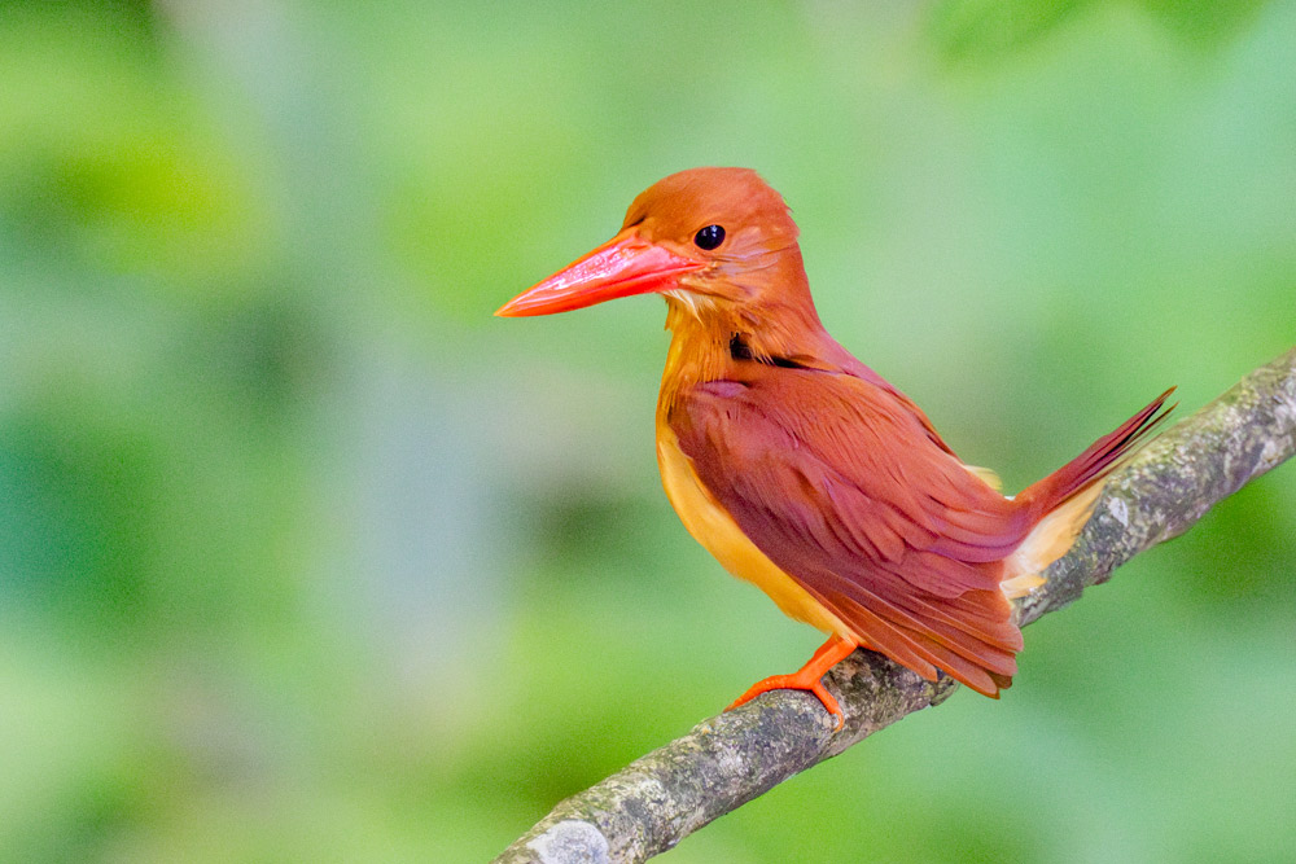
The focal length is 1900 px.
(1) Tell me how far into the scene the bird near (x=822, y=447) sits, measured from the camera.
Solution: 0.496 m
